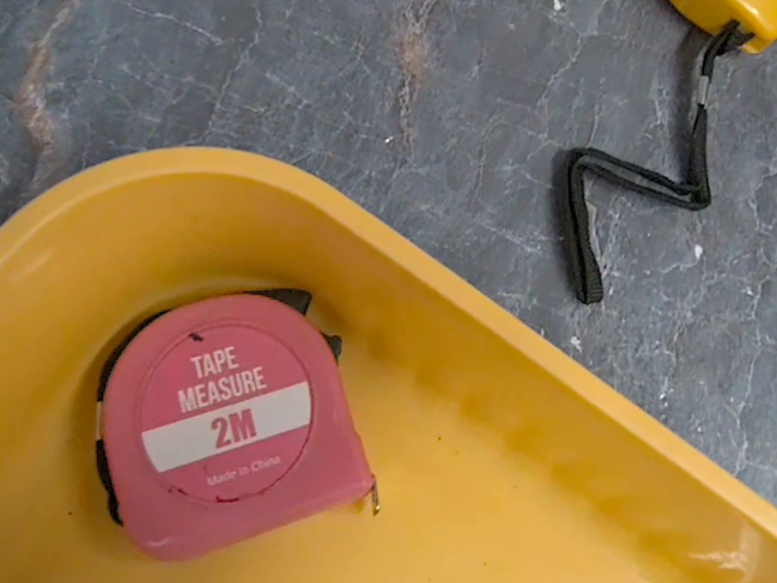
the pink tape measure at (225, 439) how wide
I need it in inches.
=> Probably around 2.4in.
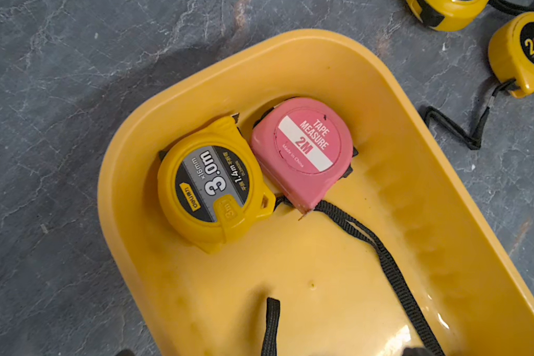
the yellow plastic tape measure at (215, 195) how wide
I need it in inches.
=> Probably around 2.2in.
